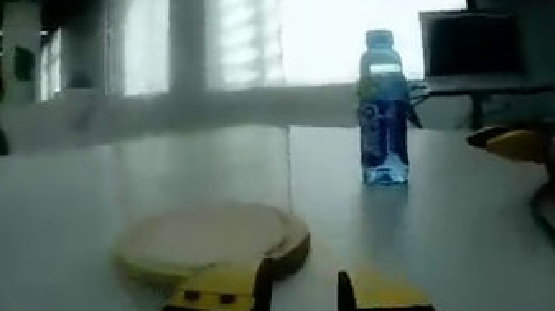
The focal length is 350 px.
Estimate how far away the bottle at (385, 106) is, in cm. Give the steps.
Actual size ≈ 6.8 cm
Opposite edges: (358, 106), (407, 106)
Apparent size = 407 - 358 = 49 px
Depth = focal length × actual size / apparent size = 350 × 6.8 / 49 = 48.6 cm
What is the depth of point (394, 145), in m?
0.461
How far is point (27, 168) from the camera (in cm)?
60.1
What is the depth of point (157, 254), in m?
0.239
